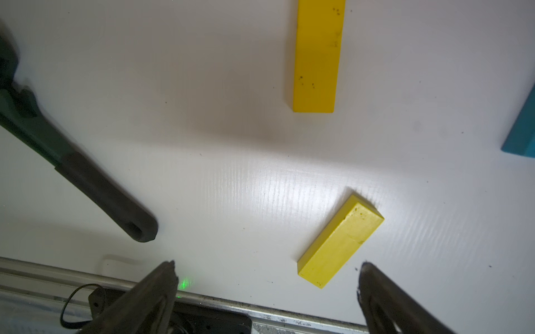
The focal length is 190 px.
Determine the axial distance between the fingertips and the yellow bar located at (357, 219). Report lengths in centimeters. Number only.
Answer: 5.9
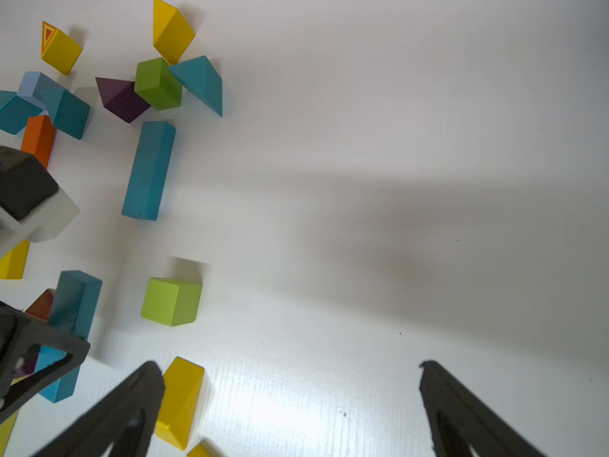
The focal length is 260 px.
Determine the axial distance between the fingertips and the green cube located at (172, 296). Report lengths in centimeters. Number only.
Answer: 9.5
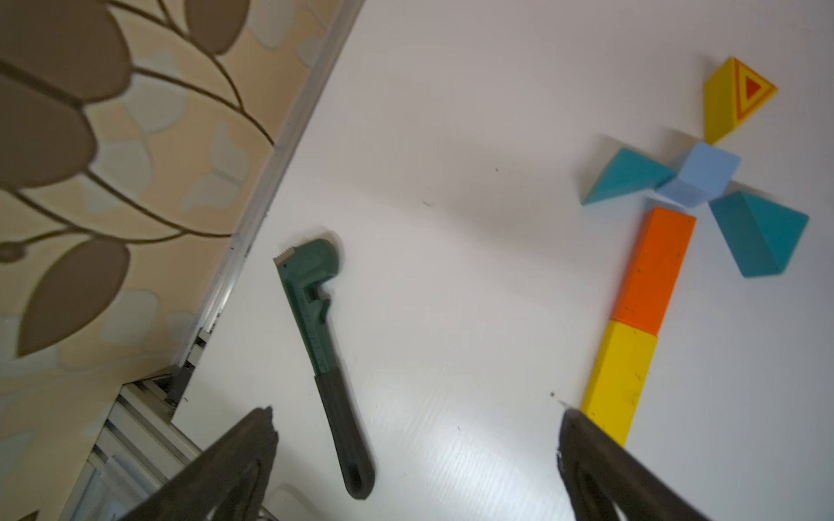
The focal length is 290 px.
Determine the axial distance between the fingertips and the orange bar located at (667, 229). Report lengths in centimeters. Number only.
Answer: 14.6
